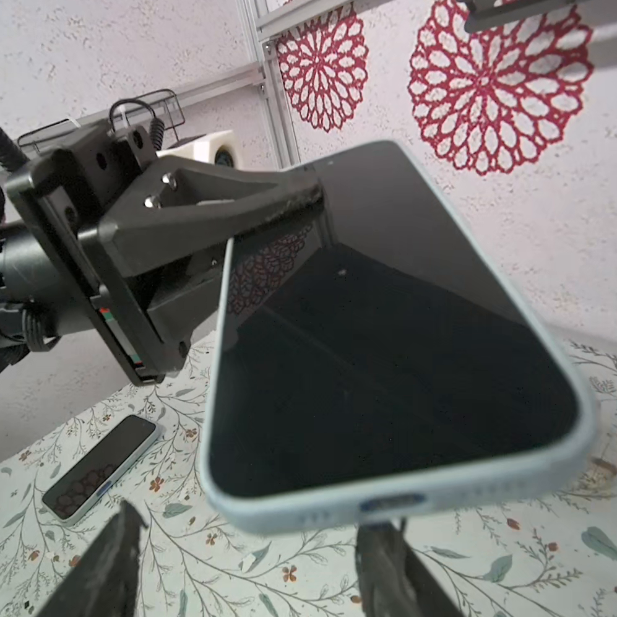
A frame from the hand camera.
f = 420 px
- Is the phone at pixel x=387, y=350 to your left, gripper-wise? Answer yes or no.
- No
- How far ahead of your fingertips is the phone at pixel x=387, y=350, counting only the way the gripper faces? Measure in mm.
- Approx. 11 mm
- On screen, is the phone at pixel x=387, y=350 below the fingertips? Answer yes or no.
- No
